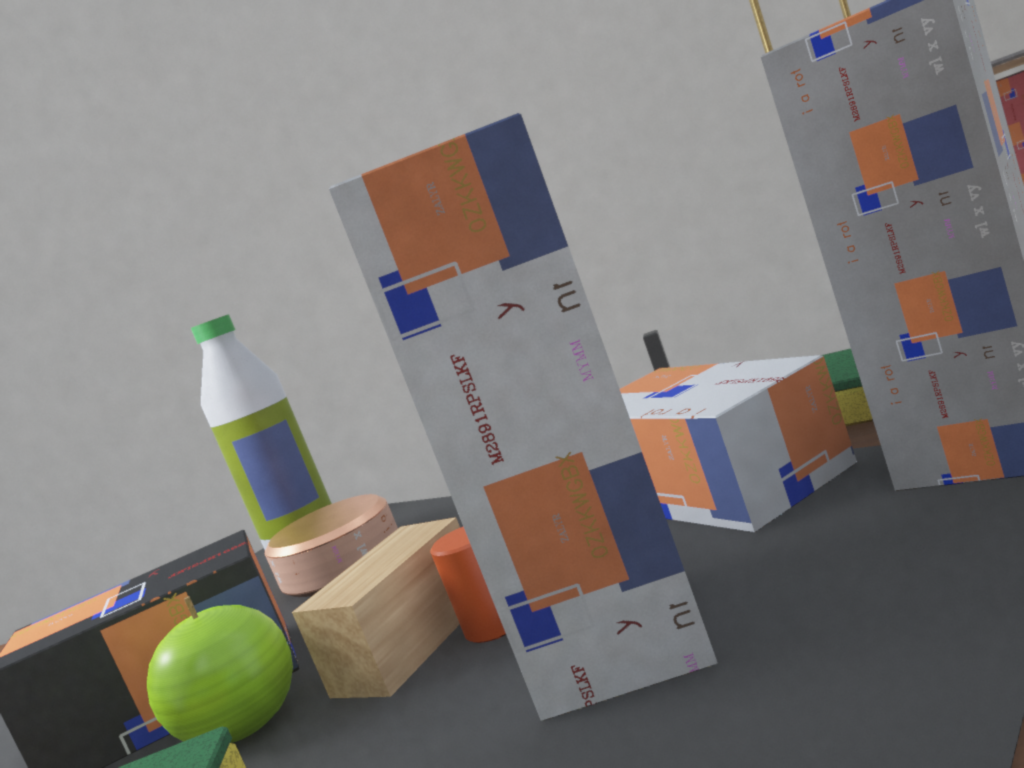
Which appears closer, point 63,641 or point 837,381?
point 63,641

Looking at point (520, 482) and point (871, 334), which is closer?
point (520, 482)

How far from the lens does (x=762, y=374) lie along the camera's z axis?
43.3 cm

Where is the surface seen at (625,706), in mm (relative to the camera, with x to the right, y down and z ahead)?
(40, 113, 305)

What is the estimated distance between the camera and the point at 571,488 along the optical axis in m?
0.299

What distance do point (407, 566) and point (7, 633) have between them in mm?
4218

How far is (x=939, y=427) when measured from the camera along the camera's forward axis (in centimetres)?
37.1

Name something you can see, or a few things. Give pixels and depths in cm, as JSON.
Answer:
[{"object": "can", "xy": [327, 543], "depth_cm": 53.9}]

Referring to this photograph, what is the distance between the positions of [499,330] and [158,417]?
368.2cm

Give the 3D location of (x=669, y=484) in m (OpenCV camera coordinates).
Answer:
(0.080, 0.051, 0.443)

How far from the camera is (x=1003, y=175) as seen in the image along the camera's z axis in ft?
1.104

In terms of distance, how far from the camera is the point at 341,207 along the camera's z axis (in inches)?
11.18

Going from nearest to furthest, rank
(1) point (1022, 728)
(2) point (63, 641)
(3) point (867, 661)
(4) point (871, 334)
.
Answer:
1. (1) point (1022, 728)
2. (3) point (867, 661)
3. (4) point (871, 334)
4. (2) point (63, 641)

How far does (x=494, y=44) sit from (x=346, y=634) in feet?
10.757

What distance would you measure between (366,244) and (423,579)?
7.31 inches

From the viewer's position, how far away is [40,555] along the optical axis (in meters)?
3.793

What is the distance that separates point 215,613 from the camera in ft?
1.277

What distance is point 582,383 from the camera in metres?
0.292
